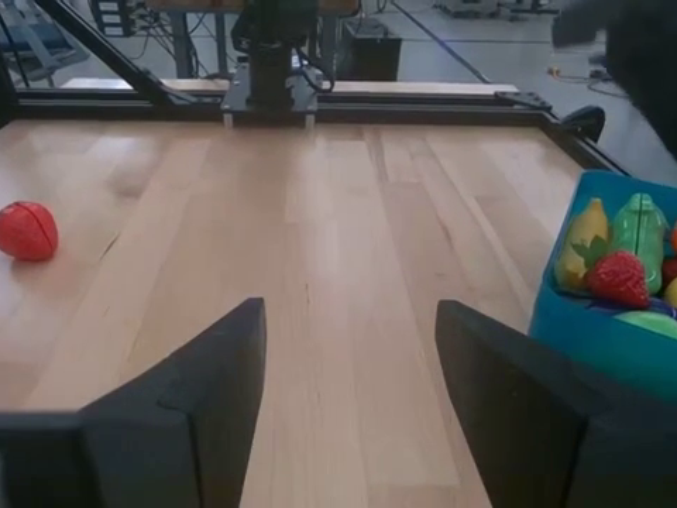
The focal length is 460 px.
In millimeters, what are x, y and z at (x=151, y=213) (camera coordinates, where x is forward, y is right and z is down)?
(418, -177, -38)

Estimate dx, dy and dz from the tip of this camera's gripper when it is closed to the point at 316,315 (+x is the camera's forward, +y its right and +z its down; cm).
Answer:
(21.3, -1.7, 2.5)

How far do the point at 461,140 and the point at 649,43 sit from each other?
0.34 m

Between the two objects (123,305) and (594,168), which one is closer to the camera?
(123,305)

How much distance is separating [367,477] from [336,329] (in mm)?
104

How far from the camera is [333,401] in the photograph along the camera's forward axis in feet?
0.87

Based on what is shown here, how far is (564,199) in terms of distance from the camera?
18.98 inches

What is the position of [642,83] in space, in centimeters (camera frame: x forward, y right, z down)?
(27.6, 17.4, -9.8)

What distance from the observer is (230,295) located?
33.2cm

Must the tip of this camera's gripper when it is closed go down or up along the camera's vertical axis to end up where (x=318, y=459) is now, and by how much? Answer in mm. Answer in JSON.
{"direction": "down", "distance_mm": 88}

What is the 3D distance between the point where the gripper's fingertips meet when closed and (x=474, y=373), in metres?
0.03

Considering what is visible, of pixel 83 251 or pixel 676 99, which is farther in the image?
pixel 83 251

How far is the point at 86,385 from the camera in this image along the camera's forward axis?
259mm

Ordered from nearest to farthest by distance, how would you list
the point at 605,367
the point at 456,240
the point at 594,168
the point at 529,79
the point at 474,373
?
the point at 474,373 → the point at 605,367 → the point at 456,240 → the point at 594,168 → the point at 529,79

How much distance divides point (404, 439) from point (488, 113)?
1.690 ft

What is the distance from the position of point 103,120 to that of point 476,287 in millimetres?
535

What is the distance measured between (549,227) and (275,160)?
29.2 centimetres

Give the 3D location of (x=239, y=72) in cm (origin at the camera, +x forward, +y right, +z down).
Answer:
(67.2, -15.0, -27.2)

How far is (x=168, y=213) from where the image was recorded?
41.9 cm

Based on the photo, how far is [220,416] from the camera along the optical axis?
7.3cm

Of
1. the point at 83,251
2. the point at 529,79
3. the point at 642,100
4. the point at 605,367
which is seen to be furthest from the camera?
the point at 529,79

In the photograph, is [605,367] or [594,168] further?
[594,168]

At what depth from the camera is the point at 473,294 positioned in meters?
0.35

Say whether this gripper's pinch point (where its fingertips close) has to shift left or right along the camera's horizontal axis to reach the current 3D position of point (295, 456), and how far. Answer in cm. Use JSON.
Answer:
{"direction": "left", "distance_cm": 2.4}

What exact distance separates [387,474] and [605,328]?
0.14 metres

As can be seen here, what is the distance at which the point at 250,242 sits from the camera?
0.39 metres

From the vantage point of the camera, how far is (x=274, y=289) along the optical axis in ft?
1.12
